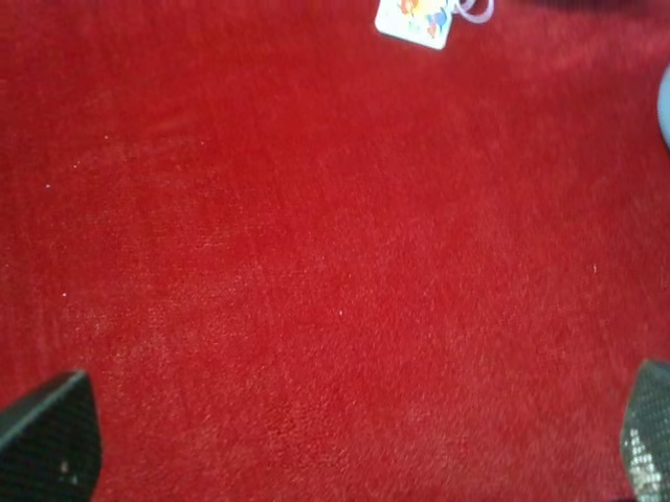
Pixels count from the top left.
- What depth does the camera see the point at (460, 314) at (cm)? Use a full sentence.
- The point at (460, 314) sits 37.6 cm from the camera.
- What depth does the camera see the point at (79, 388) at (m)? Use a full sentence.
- The distance between the lens and the point at (79, 388) is 0.115 m.
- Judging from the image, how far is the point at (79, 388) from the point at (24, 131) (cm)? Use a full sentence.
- The distance from the point at (79, 388) to the point at (24, 131) is 35.5 cm.
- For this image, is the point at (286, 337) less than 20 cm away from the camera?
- no
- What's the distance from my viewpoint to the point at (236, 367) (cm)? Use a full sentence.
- The point at (236, 367) sits 36.6 cm from the camera.
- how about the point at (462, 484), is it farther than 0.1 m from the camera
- yes
